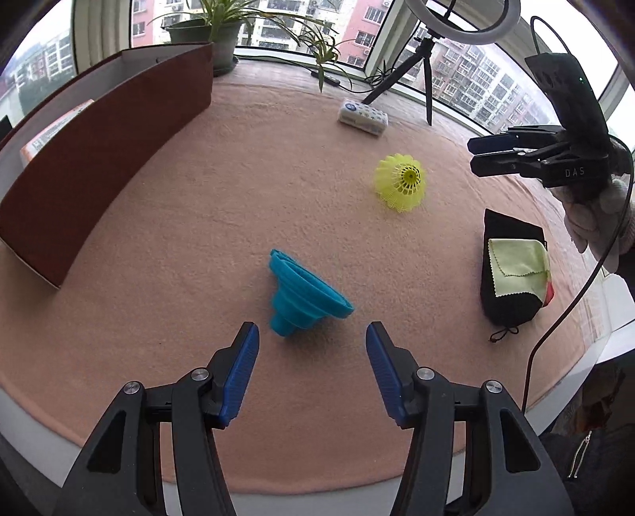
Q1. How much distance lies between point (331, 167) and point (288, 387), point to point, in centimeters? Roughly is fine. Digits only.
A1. 23

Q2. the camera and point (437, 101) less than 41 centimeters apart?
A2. no

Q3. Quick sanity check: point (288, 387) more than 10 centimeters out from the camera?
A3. yes

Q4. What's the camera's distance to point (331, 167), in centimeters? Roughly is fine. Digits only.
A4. 27

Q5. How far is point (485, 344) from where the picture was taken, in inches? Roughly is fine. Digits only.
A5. 8

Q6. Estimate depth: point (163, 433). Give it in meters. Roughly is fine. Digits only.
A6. 0.11

